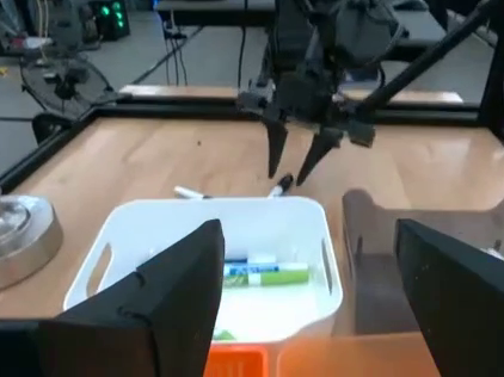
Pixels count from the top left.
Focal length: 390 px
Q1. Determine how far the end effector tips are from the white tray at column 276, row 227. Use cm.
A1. 27.5

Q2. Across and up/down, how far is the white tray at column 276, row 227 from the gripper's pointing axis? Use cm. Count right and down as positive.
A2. -0.5, 13.1

